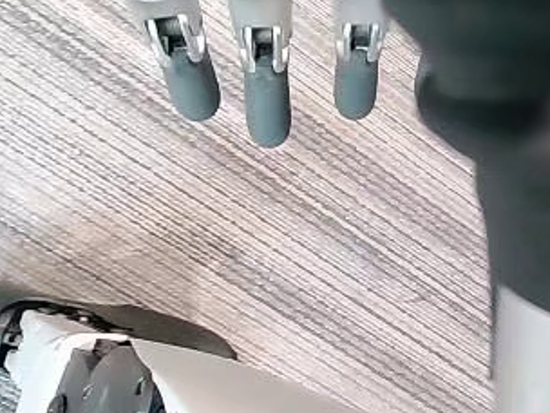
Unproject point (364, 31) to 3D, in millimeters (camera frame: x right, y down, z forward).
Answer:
(25, -48, 150)

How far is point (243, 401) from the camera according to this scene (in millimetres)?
96

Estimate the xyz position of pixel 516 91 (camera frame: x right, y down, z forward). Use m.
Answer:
(0.014, -0.006, 0.030)

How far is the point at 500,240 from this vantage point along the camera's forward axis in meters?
0.04

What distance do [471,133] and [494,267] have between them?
13mm

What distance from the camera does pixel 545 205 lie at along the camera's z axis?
0.113 ft

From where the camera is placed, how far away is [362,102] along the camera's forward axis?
190 millimetres

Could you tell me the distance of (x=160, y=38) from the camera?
15.5 cm

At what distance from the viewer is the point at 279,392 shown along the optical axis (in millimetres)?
102

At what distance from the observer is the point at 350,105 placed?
0.19 metres

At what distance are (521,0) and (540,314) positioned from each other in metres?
0.02

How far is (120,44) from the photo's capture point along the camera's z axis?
454 millimetres

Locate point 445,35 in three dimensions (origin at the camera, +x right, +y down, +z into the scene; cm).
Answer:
(1.0, -1.0, 3.1)

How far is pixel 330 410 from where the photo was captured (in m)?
0.10
